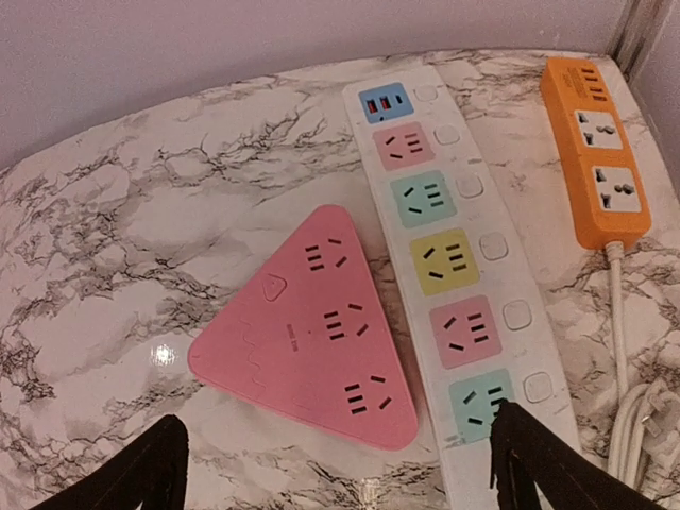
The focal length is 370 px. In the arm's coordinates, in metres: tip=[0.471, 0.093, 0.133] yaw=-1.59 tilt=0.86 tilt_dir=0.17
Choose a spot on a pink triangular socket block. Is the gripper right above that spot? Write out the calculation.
Pink triangular socket block: pixel (301, 345)
Where the gripper would land: (372, 417)
Error right in the image ≈ -0.038 m
Error up in the image ≈ 0.039 m
Image right, in the arm's axes = (cos(yaw), sin(yaw)) = (cos(-1.59), sin(-1.59)) = (-0.019, -1.000)
Image up, in the arm's axes = (-sin(yaw), cos(yaw)) = (1.000, -0.019)
Move = error right · image right + error up · image up = -0.038 · (-0.019, -1.000) + 0.039 · (1.000, -0.019) = (0.040, 0.037) m
Goal = tip + move = (0.471, 0.093) + (0.040, 0.037) = (0.511, 0.130) m
Distance to move = √(0.040² + 0.037²) = 0.054 m
Lined up (within 0.02 m)? 0.054 ≥ 0.02, so no
